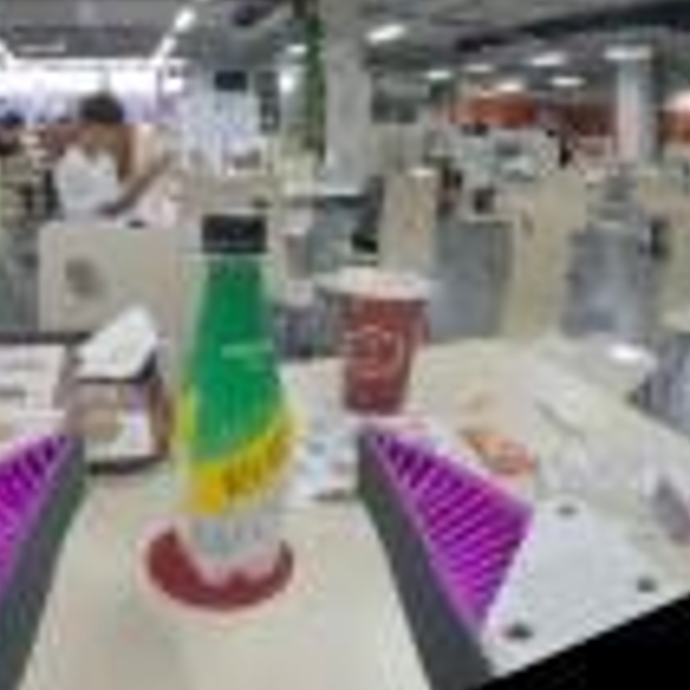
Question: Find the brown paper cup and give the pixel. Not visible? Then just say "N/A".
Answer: (380, 341)

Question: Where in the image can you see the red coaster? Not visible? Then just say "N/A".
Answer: (218, 595)

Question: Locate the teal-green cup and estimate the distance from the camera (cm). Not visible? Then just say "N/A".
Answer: N/A

